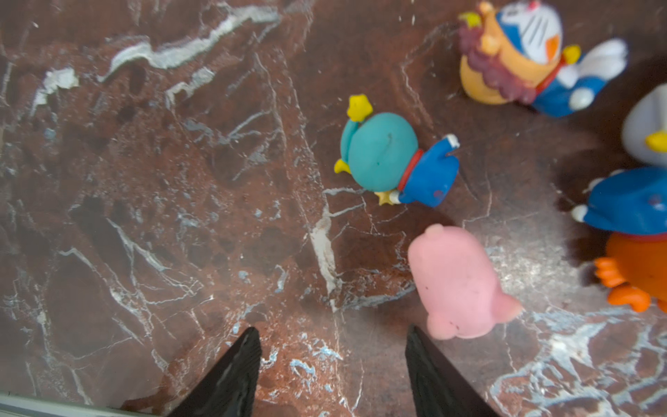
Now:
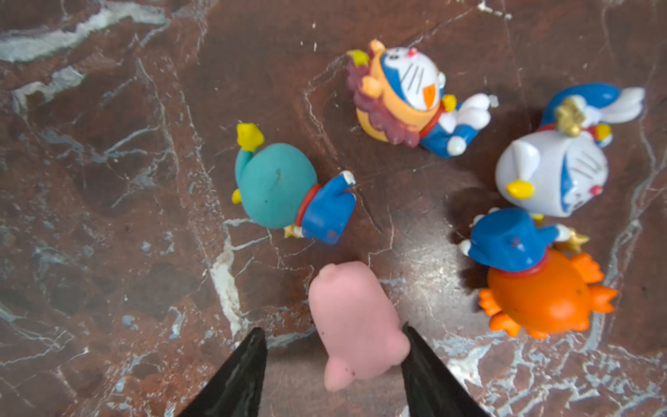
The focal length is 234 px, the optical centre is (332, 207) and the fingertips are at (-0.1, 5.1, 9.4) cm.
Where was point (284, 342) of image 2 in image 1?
[375, 303]
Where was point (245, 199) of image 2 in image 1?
[354, 164]
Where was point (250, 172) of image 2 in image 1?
[360, 139]
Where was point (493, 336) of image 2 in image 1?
[610, 313]
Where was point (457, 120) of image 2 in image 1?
[579, 73]
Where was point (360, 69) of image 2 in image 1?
[473, 31]
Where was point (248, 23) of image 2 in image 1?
[350, 8]
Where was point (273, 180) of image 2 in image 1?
[385, 144]
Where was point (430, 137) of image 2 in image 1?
[546, 93]
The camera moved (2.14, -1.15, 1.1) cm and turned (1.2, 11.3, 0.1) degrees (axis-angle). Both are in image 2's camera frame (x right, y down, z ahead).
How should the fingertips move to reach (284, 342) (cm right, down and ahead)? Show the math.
Match in image 1: (375, 303)
Lens distortion: small
Corrected for the turn = (375, 303) rotated by (-1.2, -11.3, -0.1) degrees = (329, 307)
Parallax in x = 329 - 284 = 45 px
Pixels from centre = 329 - 332 = -3 px
Depth = (focal length * move right - pixels from centre * move ahead) / parallax = (234 * 2.14 - (-3) * 1.1) / 45 = (500.76 - (-3.3)) / 45 = 504.06 / 45 = 11.2 cm
Right of the camera: about -2.3 cm
Down from the camera: about 6.1 cm
Offset = (right, down, depth) - fingertips = (-2.3, 6.1, 11.2) - (-0.1, 5.1, 9.4) = (-2.2, 1.0, 1.8) cm
Between the fingers? maybe
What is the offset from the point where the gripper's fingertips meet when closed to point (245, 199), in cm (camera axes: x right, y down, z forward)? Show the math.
Match in image 1: (354, 164)
Lens distortion: small
Corrected for the turn = (354, 164) rotated by (-1.2, -11.3, -0.1) degrees = (308, 169)
Parallax in x = 308 - 245 = 63 px
Pixels from centre = 308 - 332 = -24 px
Depth = (focal length * move right - pixels from centre * move ahead) / parallax = (234 * 2.14 - (-24) * 1.1) / 63 = (500.76 - (-26.4)) / 63 = 527.16 / 63 = 8.4 cm
Right of the camera = (x - centre x) * depth / focal length = (245 - 332) * 8.4 / 234 = -3.1 cm
Down from the camera = (y - centre y) * depth / focal length = (199 - 207) * 8.4 / 234 = -0.3 cm
Offset = (right, down, depth) - fingertips = (-3.1, -0.3, 8.4) - (-0.1, 5.1, 9.4) = (-3.0, -5.4, -1.0) cm
Between the fingers? no
